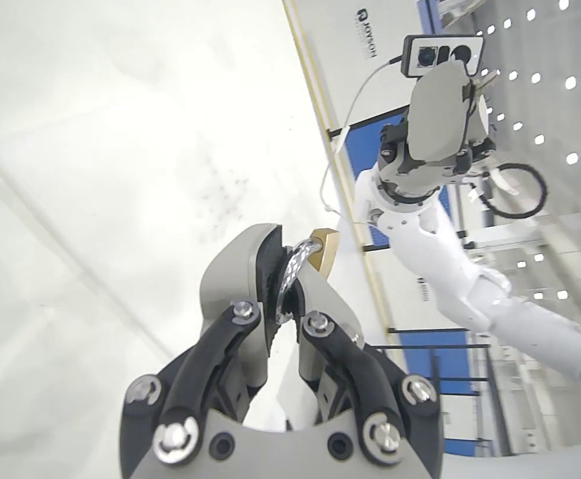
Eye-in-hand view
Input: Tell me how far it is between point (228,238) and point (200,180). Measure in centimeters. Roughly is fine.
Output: roughly 6 centimeters
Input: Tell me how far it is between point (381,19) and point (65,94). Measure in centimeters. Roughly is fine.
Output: roughly 289 centimeters
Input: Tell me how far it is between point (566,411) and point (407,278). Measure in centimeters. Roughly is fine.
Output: roughly 329 centimeters
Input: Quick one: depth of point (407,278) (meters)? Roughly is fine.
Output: roughly 3.75 meters
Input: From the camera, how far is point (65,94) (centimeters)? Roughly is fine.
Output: roughly 17 centimeters
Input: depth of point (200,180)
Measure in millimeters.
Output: roughly 270 millimeters
